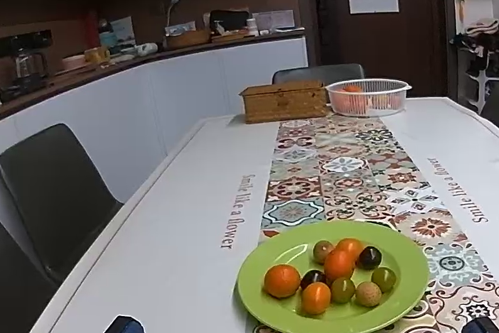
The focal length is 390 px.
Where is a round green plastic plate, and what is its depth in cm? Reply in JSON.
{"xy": [262, 296], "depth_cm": 41.1}
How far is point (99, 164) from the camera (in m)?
1.382
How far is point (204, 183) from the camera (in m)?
0.761
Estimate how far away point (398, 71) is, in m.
2.398
